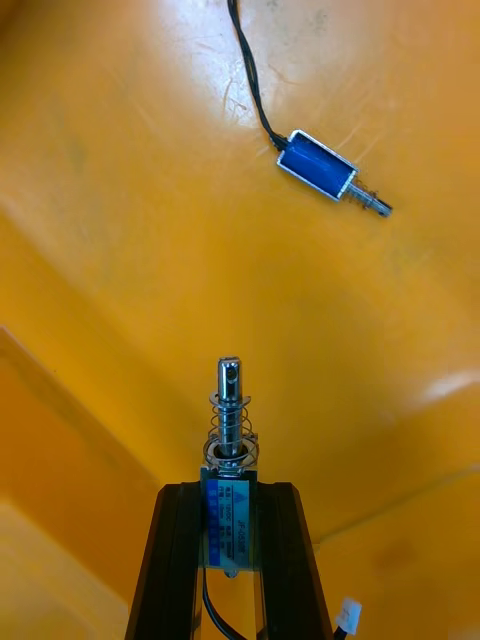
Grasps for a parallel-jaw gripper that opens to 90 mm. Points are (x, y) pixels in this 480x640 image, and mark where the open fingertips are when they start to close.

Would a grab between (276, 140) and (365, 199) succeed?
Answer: No

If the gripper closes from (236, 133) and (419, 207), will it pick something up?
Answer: Yes

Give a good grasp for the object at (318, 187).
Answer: [[301, 213], [354, 131]]

